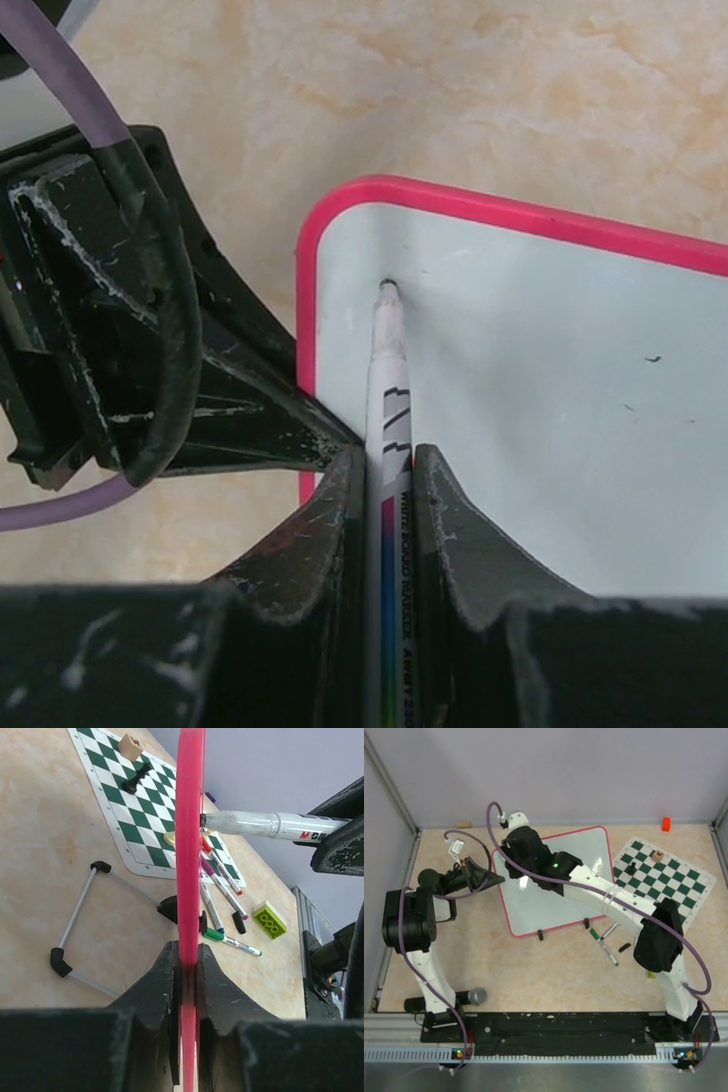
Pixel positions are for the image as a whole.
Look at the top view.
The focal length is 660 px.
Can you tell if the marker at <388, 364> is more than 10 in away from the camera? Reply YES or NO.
NO

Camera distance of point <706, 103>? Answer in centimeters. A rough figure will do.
Estimated at 37 cm.

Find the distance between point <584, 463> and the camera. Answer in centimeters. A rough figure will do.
Looks like 19 cm.

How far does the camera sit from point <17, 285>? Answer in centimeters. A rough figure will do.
It's roughly 18 cm from the lens.

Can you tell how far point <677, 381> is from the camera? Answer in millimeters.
That's 164 mm.

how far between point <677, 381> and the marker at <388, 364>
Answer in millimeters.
Around 76 mm.

